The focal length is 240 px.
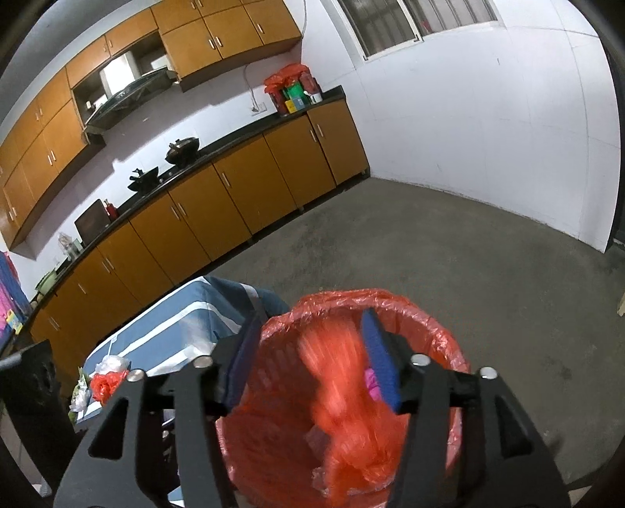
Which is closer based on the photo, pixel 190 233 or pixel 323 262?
pixel 323 262

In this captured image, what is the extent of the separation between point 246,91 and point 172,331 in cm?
222.0

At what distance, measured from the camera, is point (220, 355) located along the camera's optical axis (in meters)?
0.09

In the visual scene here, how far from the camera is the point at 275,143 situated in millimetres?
1623

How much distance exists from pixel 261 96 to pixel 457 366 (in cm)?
242.3

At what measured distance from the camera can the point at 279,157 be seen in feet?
5.49

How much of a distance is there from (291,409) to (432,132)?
59.32 inches

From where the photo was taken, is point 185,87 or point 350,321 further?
point 185,87

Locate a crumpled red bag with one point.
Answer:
[336,387]

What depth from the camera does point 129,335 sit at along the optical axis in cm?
46.7

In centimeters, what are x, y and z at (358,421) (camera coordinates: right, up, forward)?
(6.2, -22.8, 26.6)

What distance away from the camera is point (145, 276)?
1.55 m

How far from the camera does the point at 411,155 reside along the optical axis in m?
1.47

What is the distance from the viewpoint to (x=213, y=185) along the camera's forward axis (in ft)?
5.11

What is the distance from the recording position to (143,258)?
1.50 meters

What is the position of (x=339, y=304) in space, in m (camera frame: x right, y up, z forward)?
(0.036, -0.065, 0.310)

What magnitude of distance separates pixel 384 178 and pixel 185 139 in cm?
165.4

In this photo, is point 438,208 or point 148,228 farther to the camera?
point 148,228
